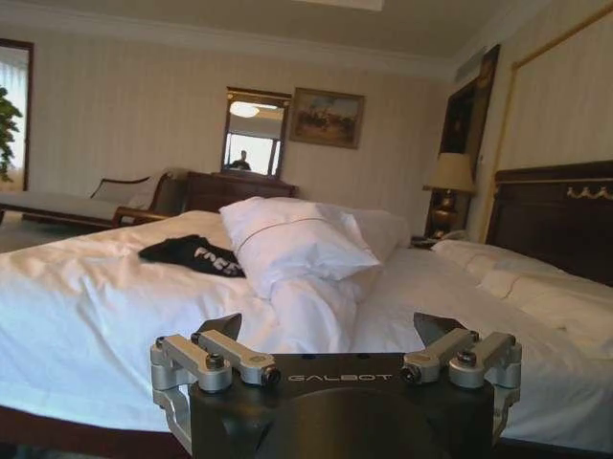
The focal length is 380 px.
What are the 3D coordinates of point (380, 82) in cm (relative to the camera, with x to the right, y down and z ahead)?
(80.6, -169.4, 420.9)

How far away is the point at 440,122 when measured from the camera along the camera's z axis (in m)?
4.24

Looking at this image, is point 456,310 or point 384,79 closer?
point 456,310

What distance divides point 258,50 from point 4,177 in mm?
3840

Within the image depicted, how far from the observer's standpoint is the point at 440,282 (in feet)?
5.27

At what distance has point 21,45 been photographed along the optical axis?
4256 mm

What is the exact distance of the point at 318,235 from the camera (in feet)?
3.12

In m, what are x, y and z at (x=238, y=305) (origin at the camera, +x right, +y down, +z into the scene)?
(-0.166, 0.169, 0.891)

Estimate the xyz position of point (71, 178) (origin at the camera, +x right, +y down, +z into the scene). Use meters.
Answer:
(-2.808, -0.661, 4.442)

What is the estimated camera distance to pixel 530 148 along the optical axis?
93.49 inches

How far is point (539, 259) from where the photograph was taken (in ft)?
6.75

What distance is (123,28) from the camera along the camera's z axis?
165.48 inches

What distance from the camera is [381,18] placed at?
339.8 cm

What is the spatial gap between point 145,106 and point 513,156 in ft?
12.56

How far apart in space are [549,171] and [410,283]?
116.7 centimetres

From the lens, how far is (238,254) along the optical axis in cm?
105.8

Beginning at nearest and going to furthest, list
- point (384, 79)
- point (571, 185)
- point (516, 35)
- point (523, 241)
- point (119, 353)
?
point (119, 353) → point (571, 185) → point (523, 241) → point (516, 35) → point (384, 79)

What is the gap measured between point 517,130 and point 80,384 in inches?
110.26

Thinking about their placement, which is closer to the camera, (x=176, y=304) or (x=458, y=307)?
(x=176, y=304)

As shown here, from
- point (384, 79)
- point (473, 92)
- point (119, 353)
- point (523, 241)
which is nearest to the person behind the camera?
point (119, 353)

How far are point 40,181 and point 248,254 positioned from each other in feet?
15.20

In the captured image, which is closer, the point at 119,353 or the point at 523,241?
the point at 119,353

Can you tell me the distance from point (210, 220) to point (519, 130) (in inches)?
83.21
